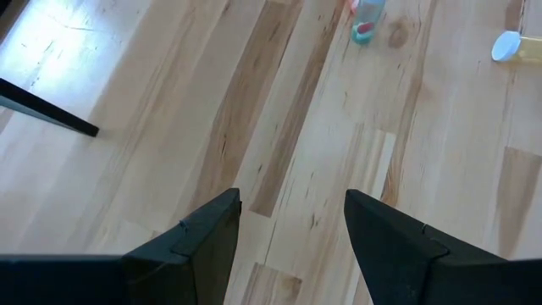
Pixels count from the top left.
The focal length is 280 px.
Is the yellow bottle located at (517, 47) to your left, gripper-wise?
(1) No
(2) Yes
1
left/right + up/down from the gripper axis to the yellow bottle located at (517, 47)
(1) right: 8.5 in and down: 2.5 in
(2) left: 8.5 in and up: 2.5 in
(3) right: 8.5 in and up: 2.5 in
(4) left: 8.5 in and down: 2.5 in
3
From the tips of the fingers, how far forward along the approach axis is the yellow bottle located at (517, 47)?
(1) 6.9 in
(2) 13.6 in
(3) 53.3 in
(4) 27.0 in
1
